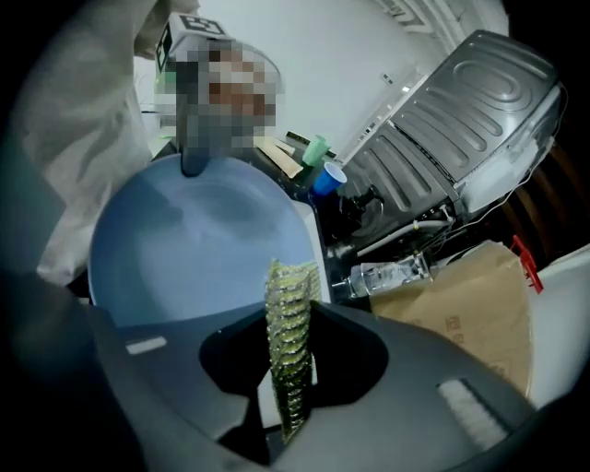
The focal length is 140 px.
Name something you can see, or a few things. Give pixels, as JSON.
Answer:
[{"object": "clear bottle", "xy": [392, 274]}, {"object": "scrubber", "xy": [289, 323]}]

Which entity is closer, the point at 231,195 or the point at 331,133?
the point at 231,195

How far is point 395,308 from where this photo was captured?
231 millimetres

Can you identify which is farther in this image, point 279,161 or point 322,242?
point 279,161

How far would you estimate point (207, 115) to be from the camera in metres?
0.083

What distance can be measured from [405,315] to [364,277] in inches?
7.13

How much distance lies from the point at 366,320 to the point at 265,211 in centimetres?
17.7

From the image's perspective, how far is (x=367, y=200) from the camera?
26.4cm

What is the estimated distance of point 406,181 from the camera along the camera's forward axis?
44.4 centimetres

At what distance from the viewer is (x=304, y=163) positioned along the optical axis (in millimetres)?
438

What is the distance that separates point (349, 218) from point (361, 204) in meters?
0.039

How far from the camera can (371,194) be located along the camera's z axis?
250 millimetres

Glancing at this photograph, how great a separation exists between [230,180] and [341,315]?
0.605ft

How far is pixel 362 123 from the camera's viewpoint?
5.414 ft

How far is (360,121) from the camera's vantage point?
1.624 metres

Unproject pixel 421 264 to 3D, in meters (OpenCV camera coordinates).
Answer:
(0.183, 0.049, 0.165)

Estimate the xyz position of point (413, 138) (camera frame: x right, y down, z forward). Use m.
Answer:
(0.463, -0.377, 0.404)

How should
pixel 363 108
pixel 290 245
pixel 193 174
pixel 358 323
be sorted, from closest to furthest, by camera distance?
pixel 358 323, pixel 193 174, pixel 290 245, pixel 363 108
